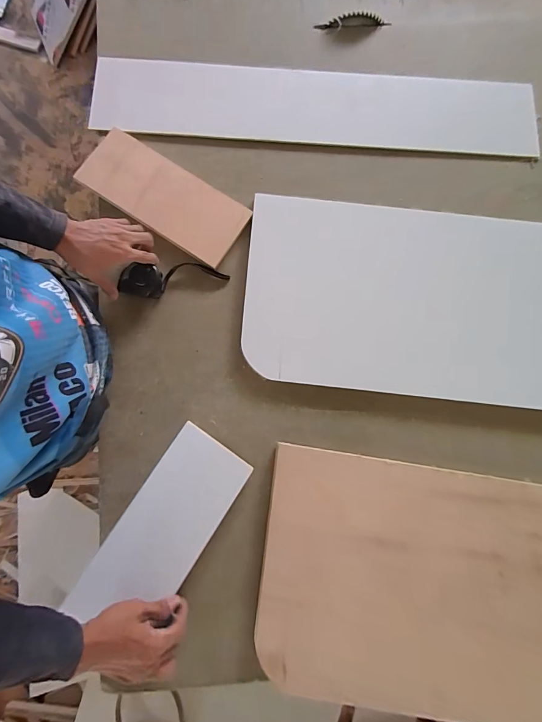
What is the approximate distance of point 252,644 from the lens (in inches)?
23.40

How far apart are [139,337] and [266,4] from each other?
72.2 cm

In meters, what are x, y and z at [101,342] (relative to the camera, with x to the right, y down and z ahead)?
(-0.256, -0.030, 0.514)

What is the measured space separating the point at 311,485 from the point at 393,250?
0.410 m

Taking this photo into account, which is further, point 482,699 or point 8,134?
point 8,134

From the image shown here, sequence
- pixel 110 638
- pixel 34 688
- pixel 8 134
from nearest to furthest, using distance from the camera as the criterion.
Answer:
pixel 110 638 < pixel 34 688 < pixel 8 134

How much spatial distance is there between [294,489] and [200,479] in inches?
5.82

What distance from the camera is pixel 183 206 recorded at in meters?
0.607

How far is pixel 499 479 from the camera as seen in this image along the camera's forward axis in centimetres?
65.9

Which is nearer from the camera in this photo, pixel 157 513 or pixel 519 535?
pixel 157 513

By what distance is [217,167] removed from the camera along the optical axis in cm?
63.7

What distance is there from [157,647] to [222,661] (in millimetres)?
137

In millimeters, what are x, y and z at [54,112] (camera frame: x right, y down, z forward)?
(-920, -1052, 1314)

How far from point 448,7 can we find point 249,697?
163.2 centimetres

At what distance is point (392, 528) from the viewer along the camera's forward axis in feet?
2.056

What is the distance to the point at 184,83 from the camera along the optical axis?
25.60 inches

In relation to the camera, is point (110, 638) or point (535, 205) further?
point (535, 205)

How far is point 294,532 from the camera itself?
0.611 meters

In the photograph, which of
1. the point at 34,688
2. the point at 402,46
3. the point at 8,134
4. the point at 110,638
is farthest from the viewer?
the point at 8,134

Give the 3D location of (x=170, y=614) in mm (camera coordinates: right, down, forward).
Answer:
(-145, 335, 529)

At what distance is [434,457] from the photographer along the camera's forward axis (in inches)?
25.60

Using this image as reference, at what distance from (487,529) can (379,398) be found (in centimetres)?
24.1

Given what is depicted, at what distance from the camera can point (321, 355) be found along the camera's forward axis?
0.633 metres
